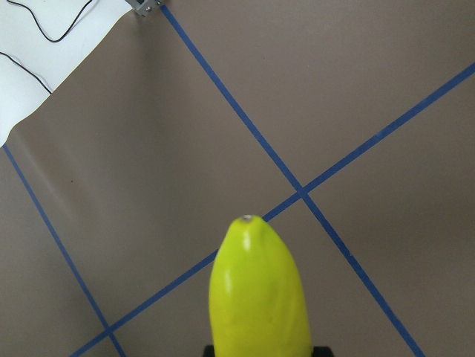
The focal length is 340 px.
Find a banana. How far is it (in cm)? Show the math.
Pixel: (257, 309)
Edge pixels: (209, 295), (301, 283)
Size in pixels = √((301 - 209)² + (295 - 283)²) = 93 px
Actual size ≈ 3.6 cm
Distance = focal length · actual size / size in pixels = 340 · 3.6 / 93 = 13.2 cm
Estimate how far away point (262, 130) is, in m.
0.493
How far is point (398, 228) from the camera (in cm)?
43.9
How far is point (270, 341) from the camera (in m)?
0.120
